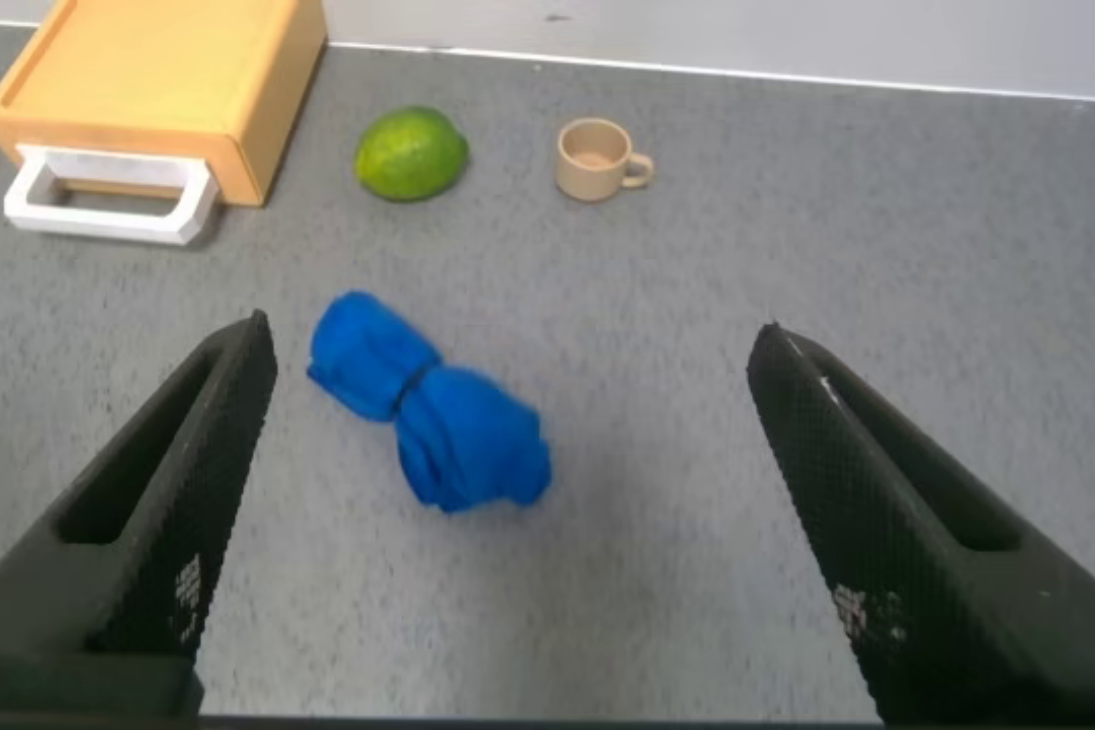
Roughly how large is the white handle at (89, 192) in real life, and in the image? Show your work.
Real size: about 15.1 cm
Opposite edges: (12, 186), (212, 204)
Apparent size = sqrt((212 - 12)^2 + (204 - 186)^2) = 201 px
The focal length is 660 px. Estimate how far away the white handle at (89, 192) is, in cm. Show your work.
Distance = focal length * real size / apparent size = 660 * 15.1 / 201 = 49.6 cm
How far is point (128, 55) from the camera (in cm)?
50.1
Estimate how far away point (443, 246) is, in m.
0.498
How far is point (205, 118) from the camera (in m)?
0.463
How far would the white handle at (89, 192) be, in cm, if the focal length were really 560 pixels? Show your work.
Distance = focal length * real size / apparent size = 560 * 15.1 / 201 = 42.1 cm
